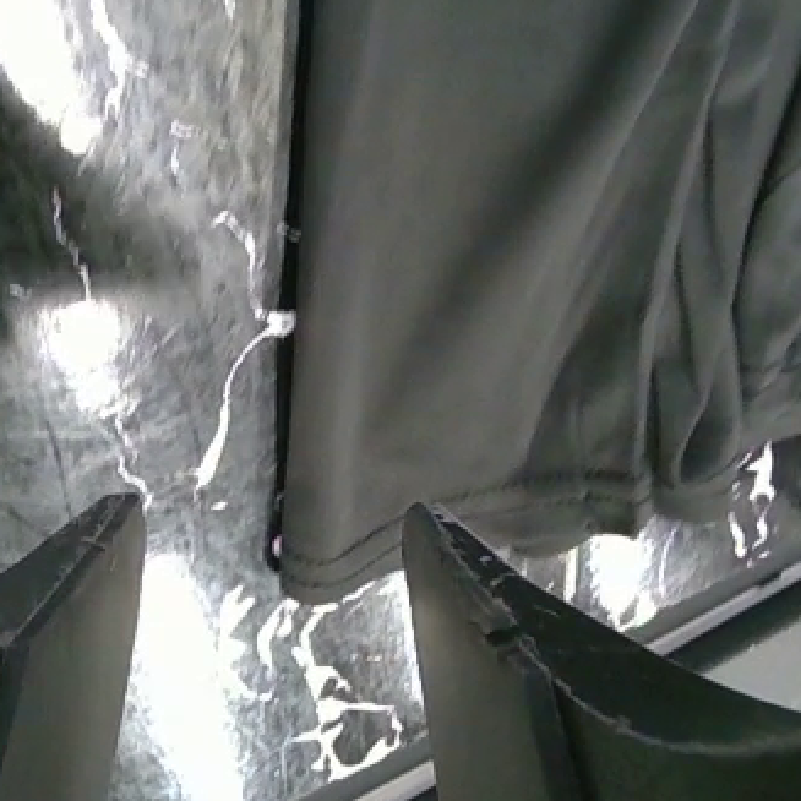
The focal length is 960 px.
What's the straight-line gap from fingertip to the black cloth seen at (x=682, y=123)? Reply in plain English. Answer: 14.4 centimetres in a straight line.
